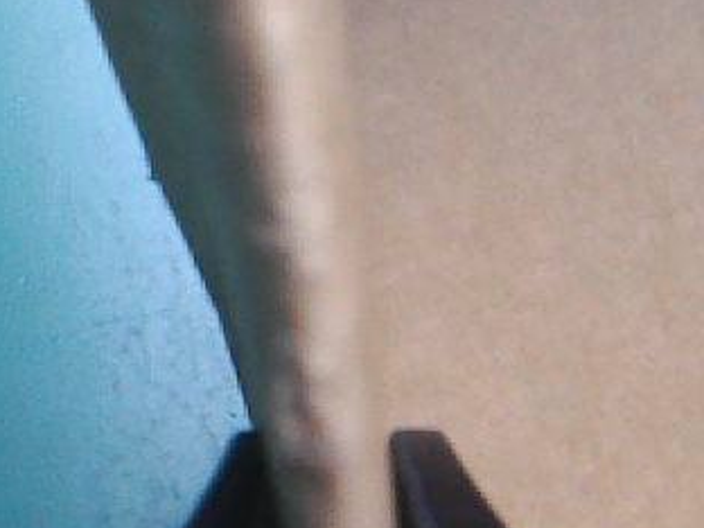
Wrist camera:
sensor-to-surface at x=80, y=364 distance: 14.8 inches
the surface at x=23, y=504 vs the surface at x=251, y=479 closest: The surface at x=251, y=479
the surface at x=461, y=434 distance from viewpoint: 7.4 inches
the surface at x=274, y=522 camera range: 3.8 inches
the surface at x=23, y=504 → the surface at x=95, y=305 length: 2.7 inches
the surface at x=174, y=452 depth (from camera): 14.5 inches
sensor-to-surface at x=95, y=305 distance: 15.1 inches
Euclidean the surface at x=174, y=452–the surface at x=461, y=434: 7.9 inches
